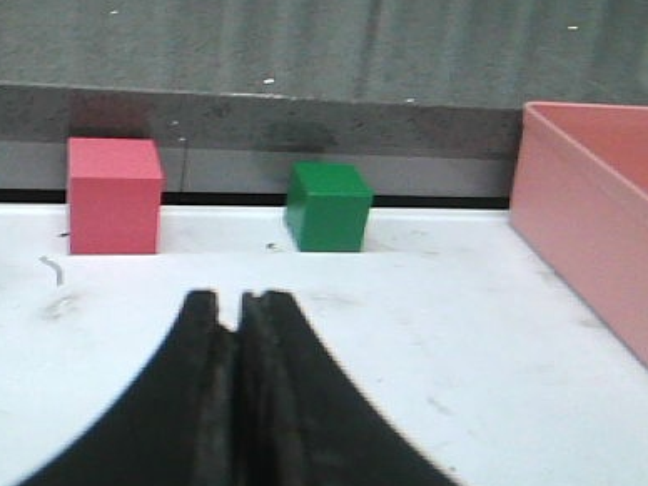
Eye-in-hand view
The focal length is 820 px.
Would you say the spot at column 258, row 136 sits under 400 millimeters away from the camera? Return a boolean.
False
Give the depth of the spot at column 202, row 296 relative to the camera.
That's 115 millimeters.
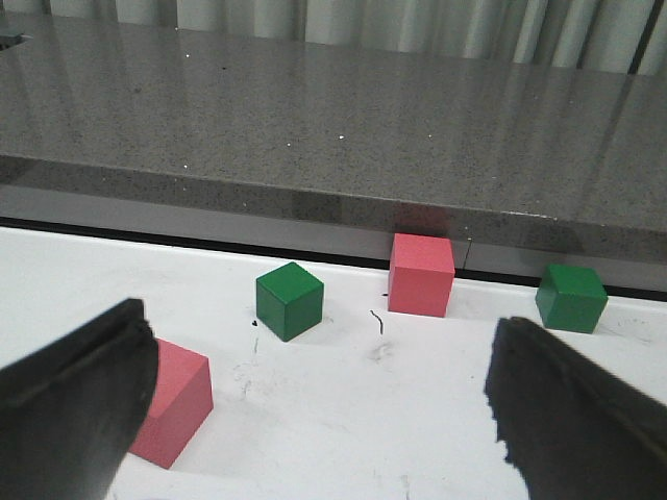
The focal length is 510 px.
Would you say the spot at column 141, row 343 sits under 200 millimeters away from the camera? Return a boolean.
True
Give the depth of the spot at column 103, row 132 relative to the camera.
That's 638 millimeters.
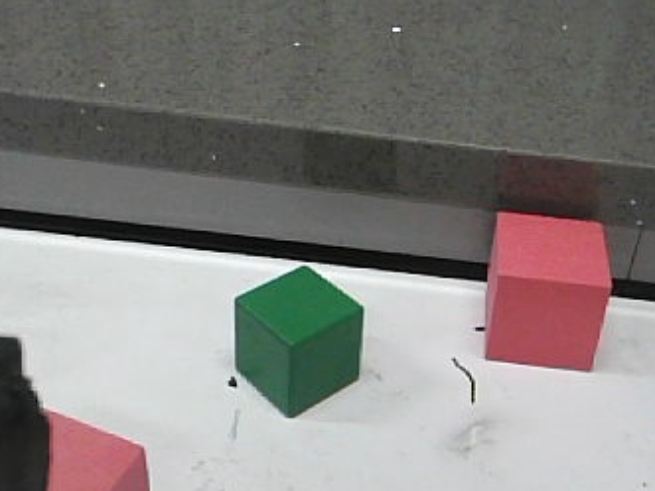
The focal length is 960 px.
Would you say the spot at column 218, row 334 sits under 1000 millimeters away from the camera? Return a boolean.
True
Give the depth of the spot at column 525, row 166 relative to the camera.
That's 542 millimeters.
